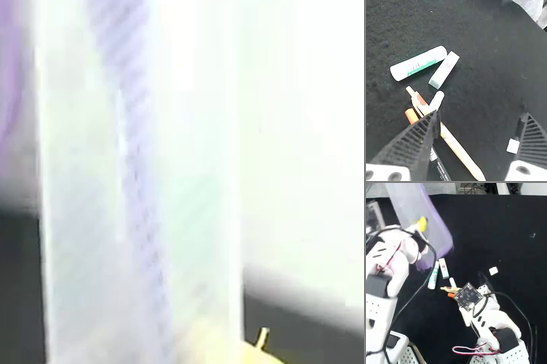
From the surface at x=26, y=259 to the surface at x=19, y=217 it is 2 inches.
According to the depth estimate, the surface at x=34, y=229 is 20 inches from the camera.
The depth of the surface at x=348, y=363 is 23 inches.
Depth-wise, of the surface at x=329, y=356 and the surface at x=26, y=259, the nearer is the surface at x=26, y=259.
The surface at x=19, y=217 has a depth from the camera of 20 inches.
